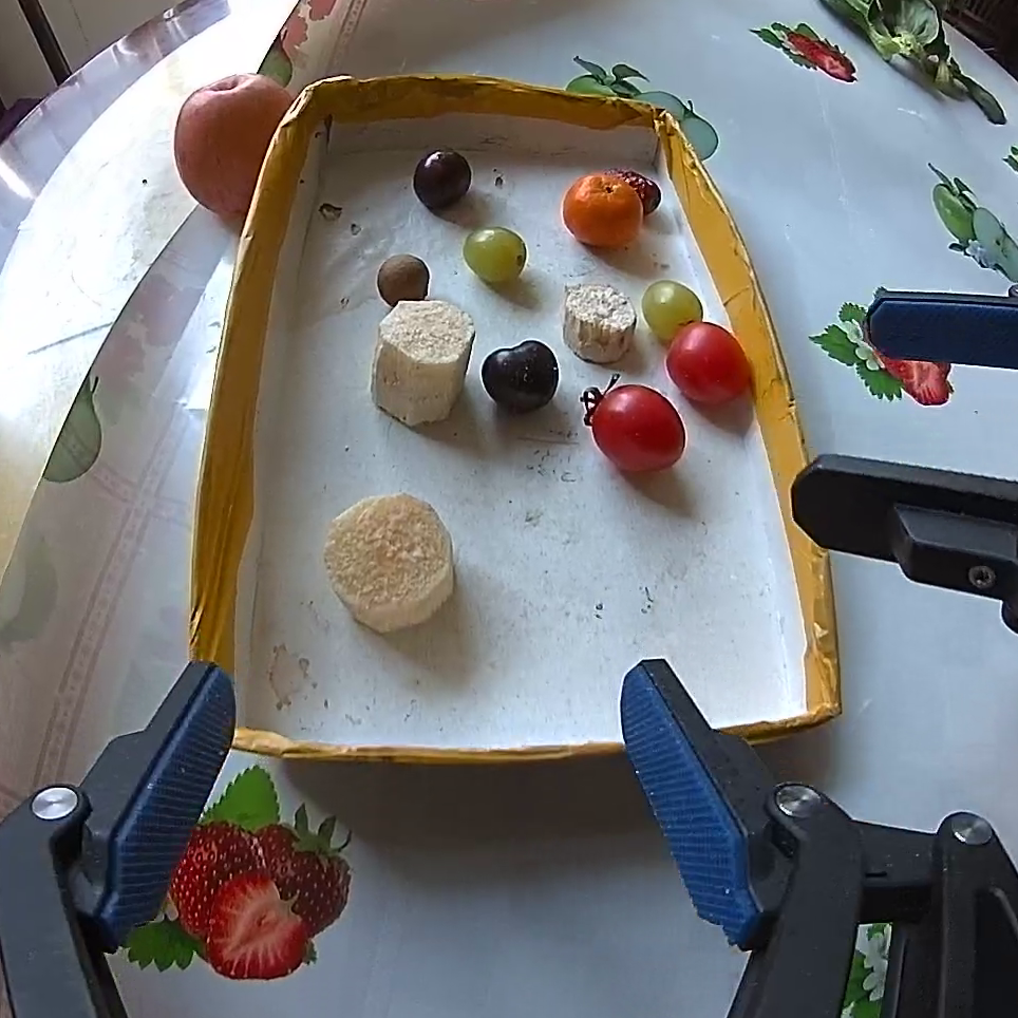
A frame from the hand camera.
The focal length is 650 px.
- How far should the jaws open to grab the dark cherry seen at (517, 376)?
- Looks like 2.8 cm.
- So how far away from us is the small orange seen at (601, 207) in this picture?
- That's 25.4 cm.
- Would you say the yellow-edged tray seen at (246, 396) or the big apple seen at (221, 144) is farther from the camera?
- The big apple, I'd say.
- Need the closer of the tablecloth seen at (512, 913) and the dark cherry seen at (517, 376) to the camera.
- That would be the tablecloth.
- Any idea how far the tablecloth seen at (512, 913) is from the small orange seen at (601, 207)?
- About 27.3 cm, straight-line.
